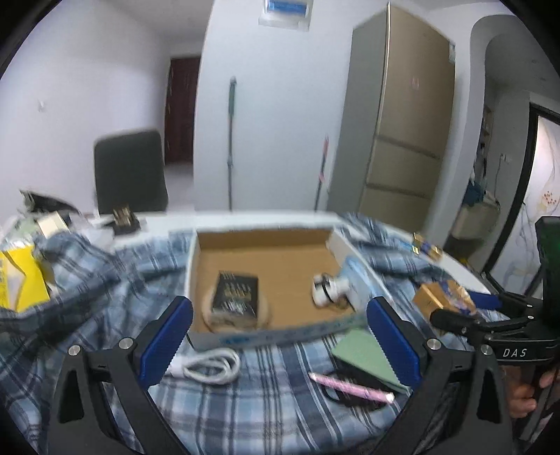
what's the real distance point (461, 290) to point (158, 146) 1.138m
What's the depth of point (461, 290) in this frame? 0.174m
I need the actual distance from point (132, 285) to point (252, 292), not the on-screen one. 0.160m
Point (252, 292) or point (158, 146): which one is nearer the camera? Point (252, 292)
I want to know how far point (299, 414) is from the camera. 0.145m
